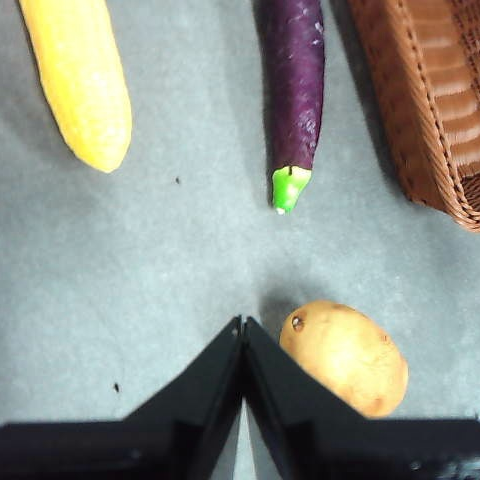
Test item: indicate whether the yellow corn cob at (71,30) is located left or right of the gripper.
left
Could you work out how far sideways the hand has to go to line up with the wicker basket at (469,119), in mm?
right: 217 mm
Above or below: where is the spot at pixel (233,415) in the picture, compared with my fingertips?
below
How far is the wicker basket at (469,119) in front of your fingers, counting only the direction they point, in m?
0.34 m
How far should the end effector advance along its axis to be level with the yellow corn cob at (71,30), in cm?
13 cm
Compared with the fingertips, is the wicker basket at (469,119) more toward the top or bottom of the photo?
top
